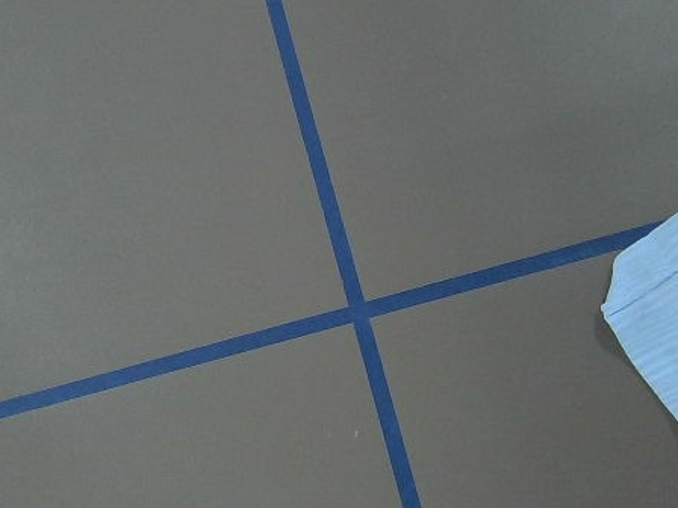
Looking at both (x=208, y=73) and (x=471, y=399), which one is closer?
(x=471, y=399)

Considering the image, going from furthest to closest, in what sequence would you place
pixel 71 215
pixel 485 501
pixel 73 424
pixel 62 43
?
pixel 62 43, pixel 71 215, pixel 73 424, pixel 485 501

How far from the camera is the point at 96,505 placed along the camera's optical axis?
39.6 centimetres

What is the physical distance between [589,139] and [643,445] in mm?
179

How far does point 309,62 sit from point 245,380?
204mm

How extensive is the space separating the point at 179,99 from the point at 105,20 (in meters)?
0.079

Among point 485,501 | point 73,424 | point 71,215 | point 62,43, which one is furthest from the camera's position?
point 62,43

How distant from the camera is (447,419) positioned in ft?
1.292

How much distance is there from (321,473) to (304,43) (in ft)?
0.879

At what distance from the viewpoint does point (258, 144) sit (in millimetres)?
444

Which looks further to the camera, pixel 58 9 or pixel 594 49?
pixel 58 9

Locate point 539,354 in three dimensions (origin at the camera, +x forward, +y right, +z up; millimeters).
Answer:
(399, 113, -57)

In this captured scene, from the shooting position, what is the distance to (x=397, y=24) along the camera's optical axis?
456 millimetres

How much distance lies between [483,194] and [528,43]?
10.2 centimetres

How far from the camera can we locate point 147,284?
42.7 cm

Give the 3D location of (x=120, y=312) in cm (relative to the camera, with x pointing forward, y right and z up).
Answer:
(42.4, -13.3, -3.5)

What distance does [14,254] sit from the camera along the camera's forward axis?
0.438 metres

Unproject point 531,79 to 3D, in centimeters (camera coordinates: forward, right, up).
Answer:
(44.0, 11.8, 10.6)

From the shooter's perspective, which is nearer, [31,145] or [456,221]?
[456,221]

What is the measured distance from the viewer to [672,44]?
1.439 feet

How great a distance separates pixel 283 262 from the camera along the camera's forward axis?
424mm

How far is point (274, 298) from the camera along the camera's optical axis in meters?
0.419

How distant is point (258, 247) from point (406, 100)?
0.424 feet
